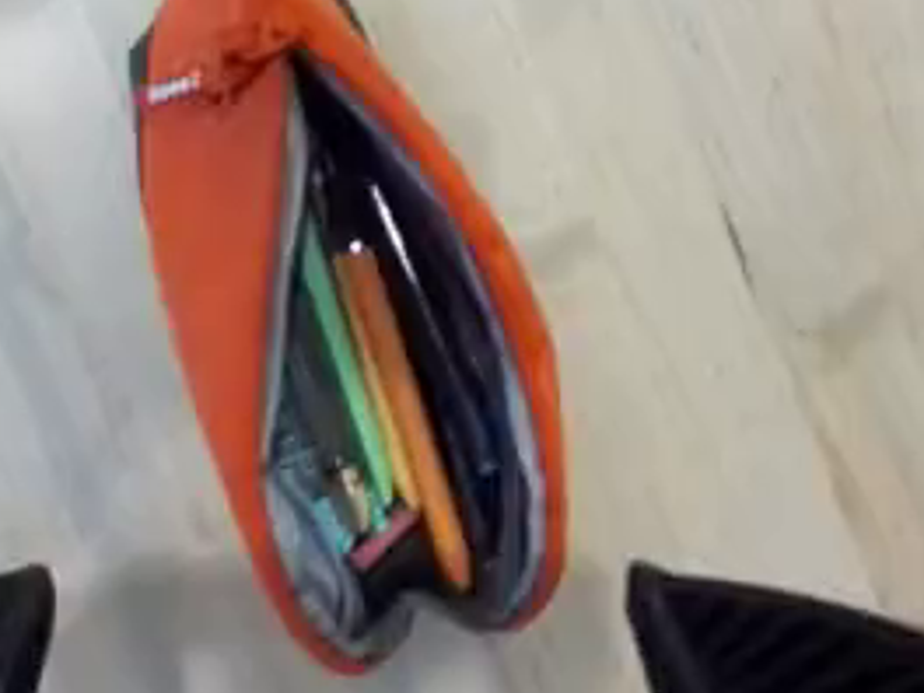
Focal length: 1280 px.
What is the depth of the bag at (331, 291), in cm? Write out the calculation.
True size ≈ 9.7 cm
Opposite edges: (175, 343), (500, 235)
Size in pixels = √((500 - 175)² + (343 - 235)²) = 342 px
Distance from the camera = focal length × true size / size in pixels = 1280 × 9.7 / 342 = 36.3 cm
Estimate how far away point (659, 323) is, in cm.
44.9
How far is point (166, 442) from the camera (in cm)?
43.6
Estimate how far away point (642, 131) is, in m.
0.45
